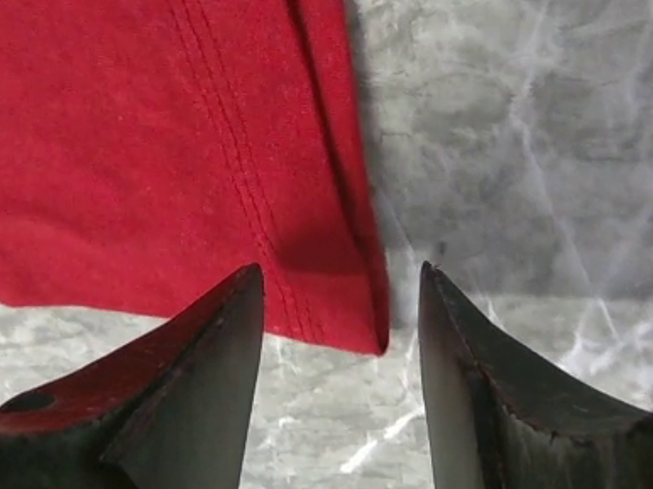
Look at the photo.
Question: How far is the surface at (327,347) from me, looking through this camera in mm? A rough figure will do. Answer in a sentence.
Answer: The camera is separated from the surface at (327,347) by 181 mm.

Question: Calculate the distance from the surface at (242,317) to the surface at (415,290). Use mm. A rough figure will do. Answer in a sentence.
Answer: A string stretched from the surface at (242,317) to the surface at (415,290) would measure 47 mm.

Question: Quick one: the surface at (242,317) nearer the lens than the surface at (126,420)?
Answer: No

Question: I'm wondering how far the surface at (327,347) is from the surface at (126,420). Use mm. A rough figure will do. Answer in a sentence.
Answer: In the real scene, the surface at (126,420) and the surface at (327,347) are separated by 111 mm, point to point.

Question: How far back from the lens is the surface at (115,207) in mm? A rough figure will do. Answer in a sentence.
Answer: The distance between the camera and the surface at (115,207) comes out to 167 mm.

